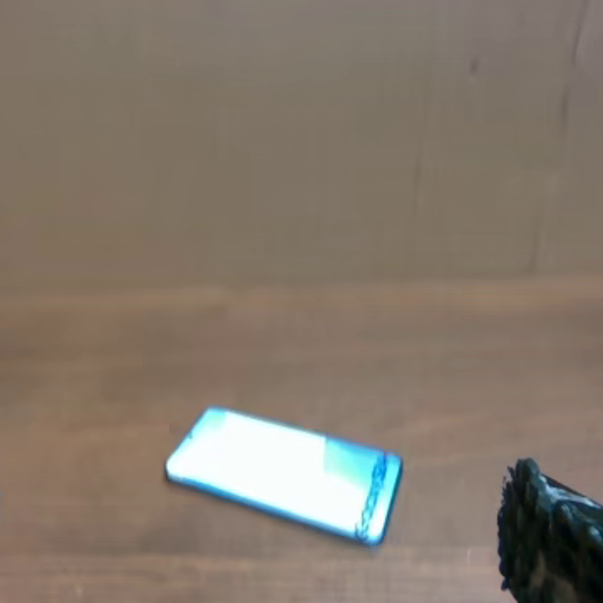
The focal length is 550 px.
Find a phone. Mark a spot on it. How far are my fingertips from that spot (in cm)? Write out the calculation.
Where the fingertips would meet: at (245, 495), depth: about 9.5 cm
Phone: at (283, 474), depth: about 38.0 cm
Forward = object depth - fingertip depth = 38.0 - 9.5 = 28.5 cm
Right of the fingertips: about 2.4 cm
Down from the fingertips: about 8.7 cm
Total distance = sqrt(forward^2 + right^2 + down^2) = sqrt(28.5^2 + 2.4^2 + 8.7^2) = 29.9 cm
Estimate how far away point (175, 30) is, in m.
0.541
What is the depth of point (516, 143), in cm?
58.5
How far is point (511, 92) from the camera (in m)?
0.562
